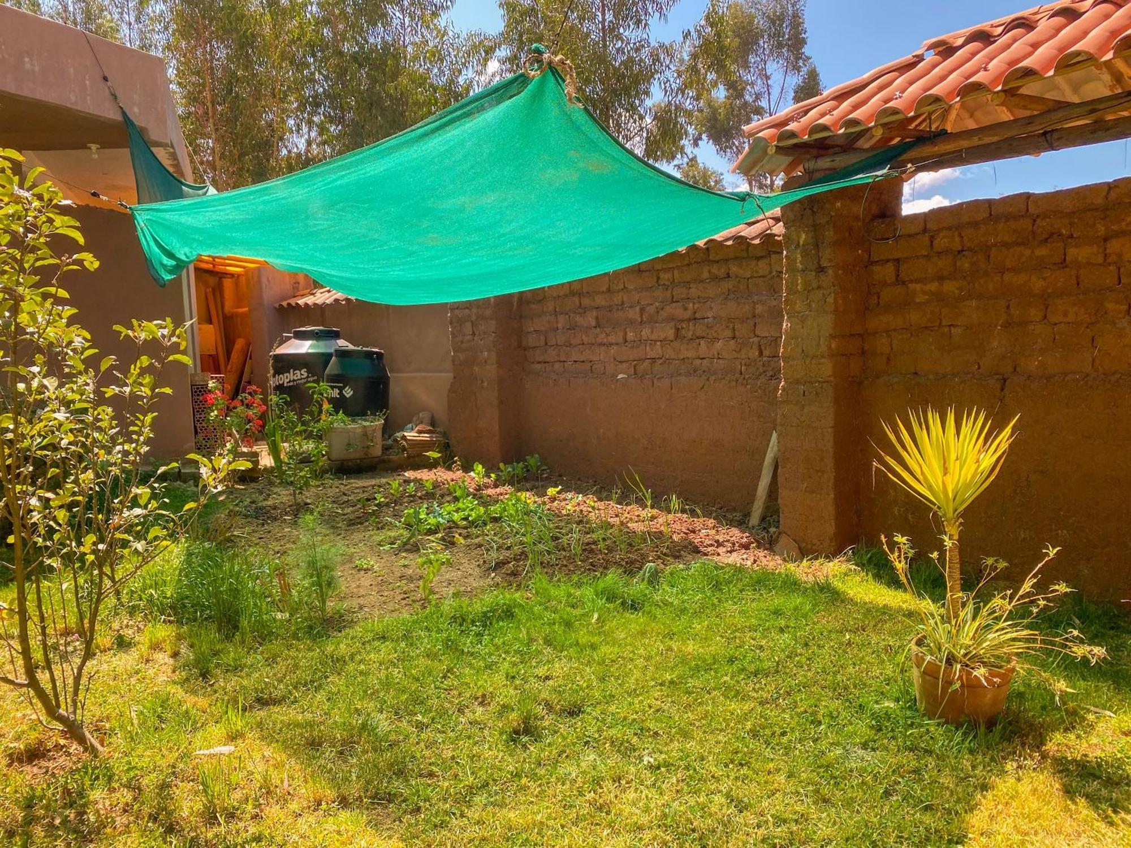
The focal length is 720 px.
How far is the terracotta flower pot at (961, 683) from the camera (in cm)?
236.1
